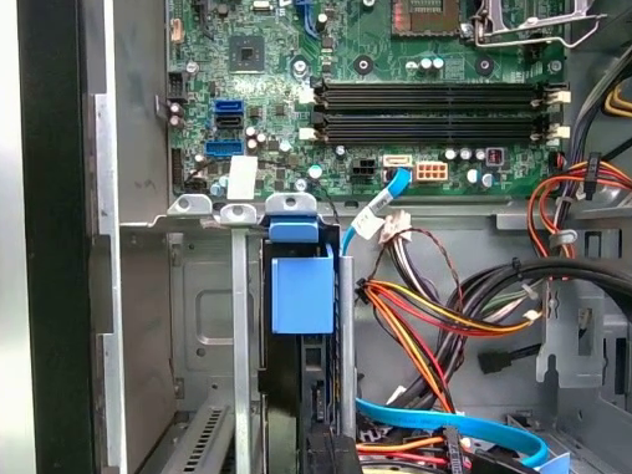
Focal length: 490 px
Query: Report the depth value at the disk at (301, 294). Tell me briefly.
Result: 17 centimeters.
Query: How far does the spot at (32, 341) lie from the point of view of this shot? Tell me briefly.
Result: About 15 centimeters.
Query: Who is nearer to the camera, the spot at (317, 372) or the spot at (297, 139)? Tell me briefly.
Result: Looks like the spot at (317, 372).
